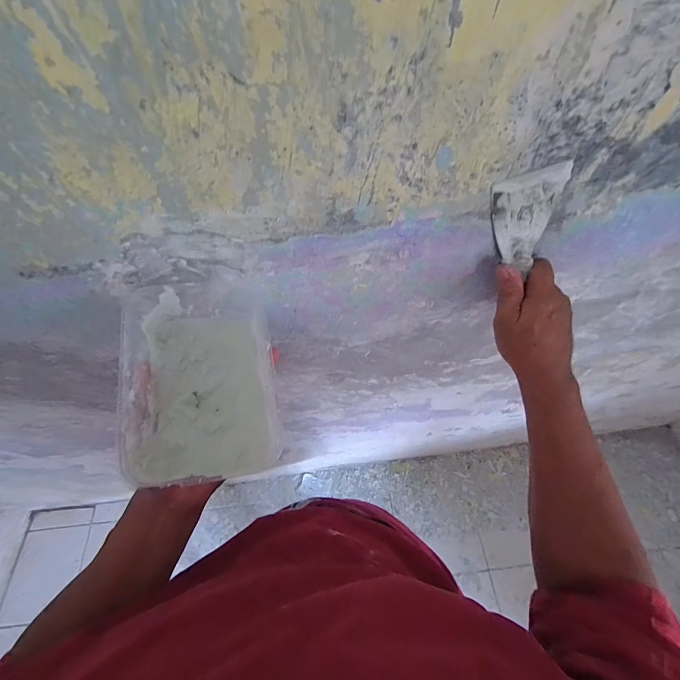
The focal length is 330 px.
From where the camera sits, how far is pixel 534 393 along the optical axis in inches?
13.72

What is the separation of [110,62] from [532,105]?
262mm

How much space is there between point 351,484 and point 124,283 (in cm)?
122.7

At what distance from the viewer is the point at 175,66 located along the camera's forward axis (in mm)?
185

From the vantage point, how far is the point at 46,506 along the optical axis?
140.5cm

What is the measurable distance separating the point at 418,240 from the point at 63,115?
0.904 ft

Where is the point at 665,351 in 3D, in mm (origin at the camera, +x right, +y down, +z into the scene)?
(650, 22, 660)

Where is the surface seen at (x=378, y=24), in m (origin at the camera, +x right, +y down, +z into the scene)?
(0.021, -0.174, 0.181)

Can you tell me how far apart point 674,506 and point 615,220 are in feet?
4.740

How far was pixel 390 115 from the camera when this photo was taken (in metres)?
0.223

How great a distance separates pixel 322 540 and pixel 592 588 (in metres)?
0.237

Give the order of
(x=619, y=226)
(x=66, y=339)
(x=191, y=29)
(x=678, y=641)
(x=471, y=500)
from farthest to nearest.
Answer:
1. (x=471, y=500)
2. (x=66, y=339)
3. (x=619, y=226)
4. (x=678, y=641)
5. (x=191, y=29)

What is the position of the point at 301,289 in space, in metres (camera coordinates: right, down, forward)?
(-0.043, -0.056, 0.365)

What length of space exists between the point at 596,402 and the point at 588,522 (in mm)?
768

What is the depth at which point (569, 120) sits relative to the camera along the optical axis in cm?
24.0

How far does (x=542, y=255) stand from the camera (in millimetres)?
360

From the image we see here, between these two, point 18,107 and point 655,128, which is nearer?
point 18,107

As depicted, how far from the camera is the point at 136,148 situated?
0.715 feet

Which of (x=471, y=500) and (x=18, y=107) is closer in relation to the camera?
(x=18, y=107)

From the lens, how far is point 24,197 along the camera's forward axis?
236mm

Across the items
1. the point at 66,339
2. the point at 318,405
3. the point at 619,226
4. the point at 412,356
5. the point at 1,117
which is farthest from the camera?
the point at 318,405

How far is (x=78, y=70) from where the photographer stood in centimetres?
18.1

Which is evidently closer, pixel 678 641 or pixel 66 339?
pixel 678 641
